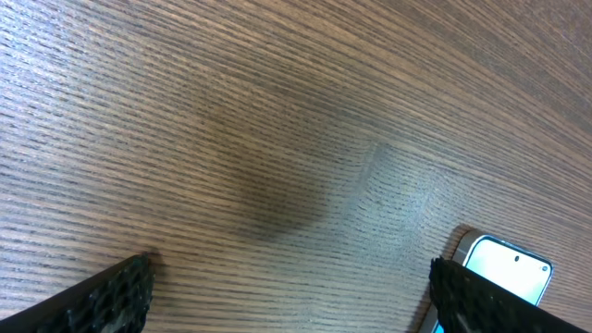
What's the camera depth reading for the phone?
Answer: The phone sits about 15.7 centimetres away.
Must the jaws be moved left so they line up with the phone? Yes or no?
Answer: No
